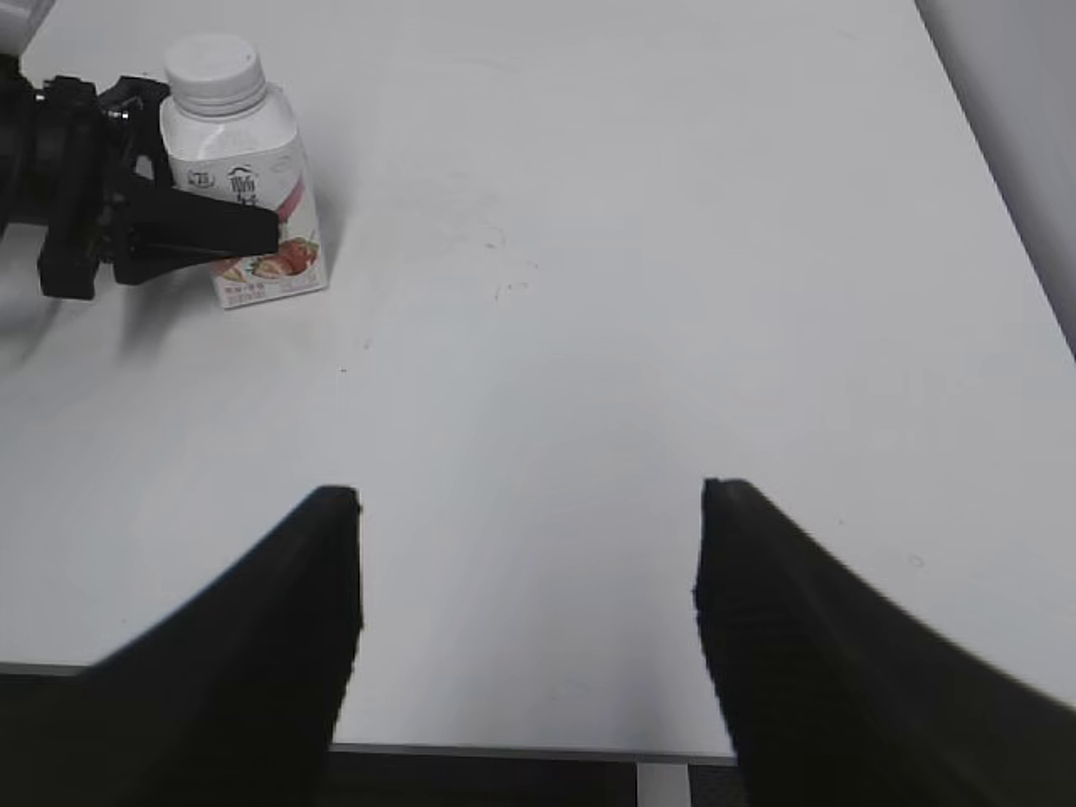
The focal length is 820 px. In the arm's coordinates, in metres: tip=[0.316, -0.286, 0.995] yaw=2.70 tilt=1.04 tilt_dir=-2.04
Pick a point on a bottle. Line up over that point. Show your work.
Bottle: pixel (229, 126)
Going straight down, the gripper lands at: (491, 796)
Error right in the picture ≈ -0.116 m
Error up in the picture ≈ 0.236 m
Picture right, in the arm's axes = (cos(yaw), sin(yaw)) = (cos(2.70), sin(2.70)) = (-0.904, 0.427)
Picture up, in the arm's axes = (-sin(yaw), cos(yaw)) = (-0.427, -0.904)
Move = error right × picture right + error up × picture up = -0.116 × (-0.904, 0.427) + 0.236 × (-0.427, -0.904) = (0.004, -0.263) m
New position = tip + move = (0.316, -0.286) + (0.004, -0.263) = (0.320, -0.549) m
Length of the move = √(0.004² + (-0.263)²) = 0.263 m
Lined up before the move (within 0.02 m)? 0.263 ≥ 0.02, so no
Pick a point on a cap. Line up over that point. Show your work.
Cap: pixel (214, 74)
Going straight down, the gripper lands at: (491, 796)
Error right in the picture ≈ -0.119 m
Error up in the picture ≈ 0.244 m
Picture right, in the arm's axes = (cos(yaw), sin(yaw)) = (cos(2.70), sin(2.70)) = (-0.904, 0.427)
Picture up, in the arm's axes = (-sin(yaw), cos(yaw)) = (-0.427, -0.904)
Move = error right × picture right + error up × picture up = -0.119 × (-0.904, 0.427) + 0.244 × (-0.427, -0.904) = (0.003, -0.271) m
New position = tip + move = (0.316, -0.286) + (0.003, -0.271) = (0.319, -0.557) m
Length of the move = √(0.003² + (-0.271)²) = 0.271 m
Lined up before the move (within 0.02 m)? 0.271 ≥ 0.02, so no
